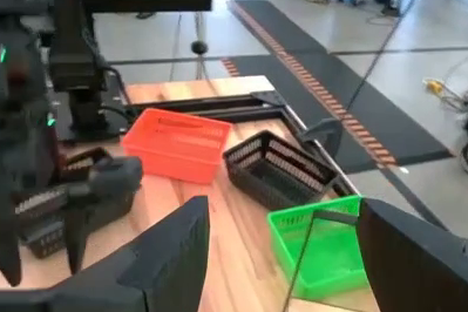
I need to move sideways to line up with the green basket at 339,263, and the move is 11 centimeters to the right.
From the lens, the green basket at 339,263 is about 51 centimeters away.
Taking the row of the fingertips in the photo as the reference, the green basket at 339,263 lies below it.
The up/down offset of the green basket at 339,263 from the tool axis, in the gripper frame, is 27 centimeters down.
